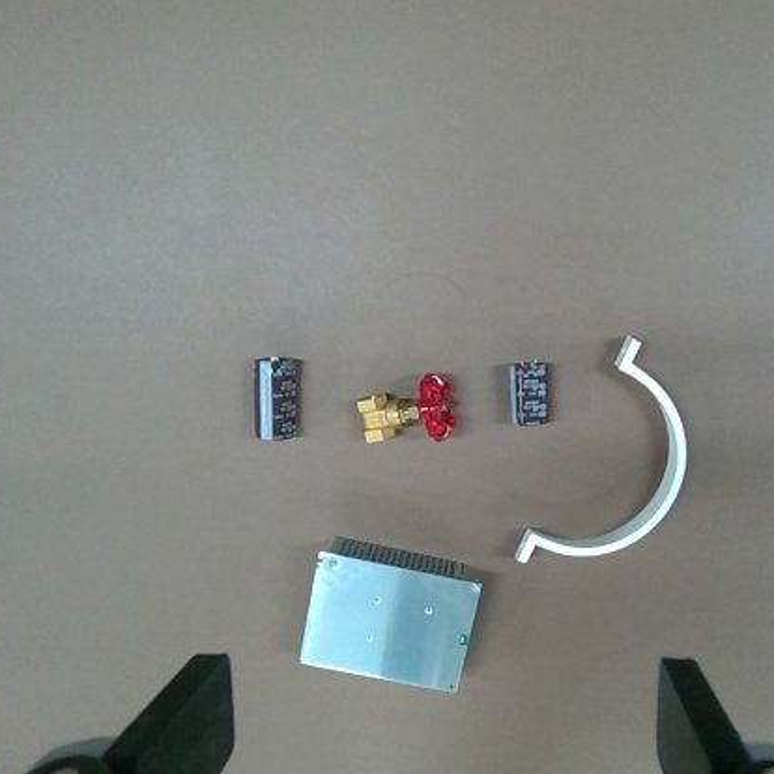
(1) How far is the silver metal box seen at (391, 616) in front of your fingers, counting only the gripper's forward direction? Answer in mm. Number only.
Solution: 399
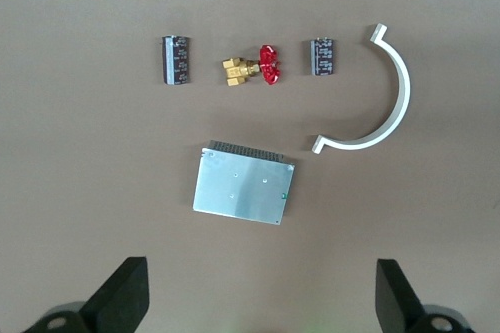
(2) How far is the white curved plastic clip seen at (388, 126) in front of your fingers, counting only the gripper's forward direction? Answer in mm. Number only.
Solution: 395
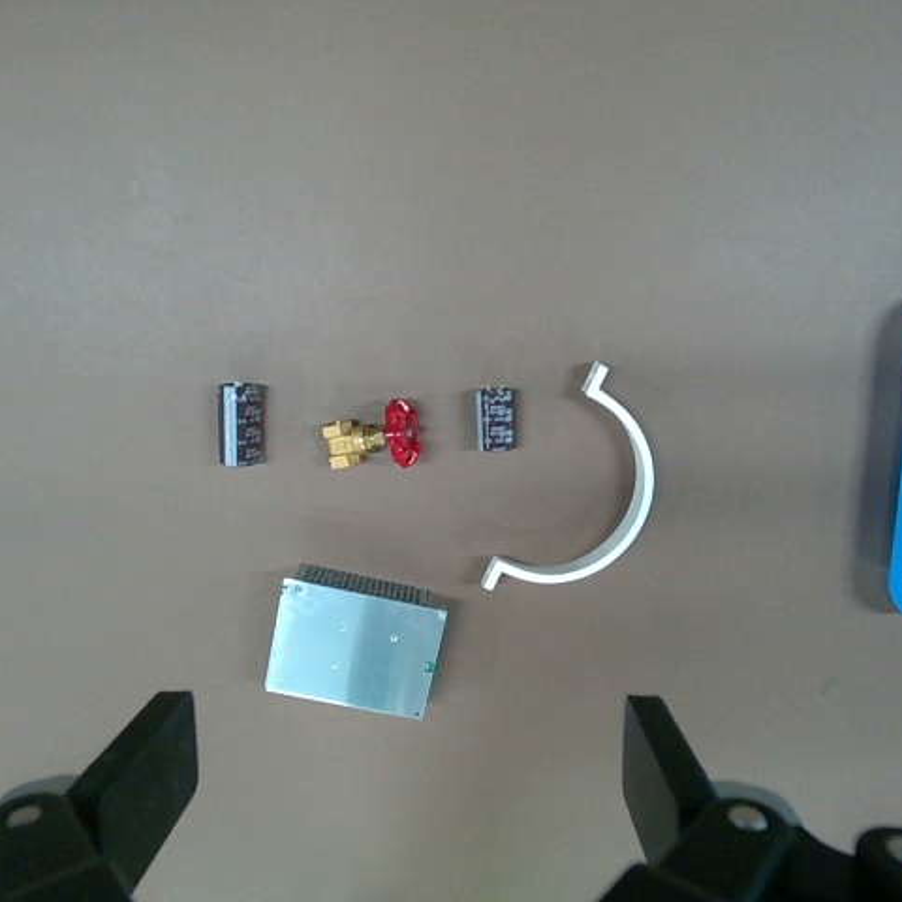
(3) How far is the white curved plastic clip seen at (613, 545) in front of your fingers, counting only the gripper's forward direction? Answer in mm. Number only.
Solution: 413
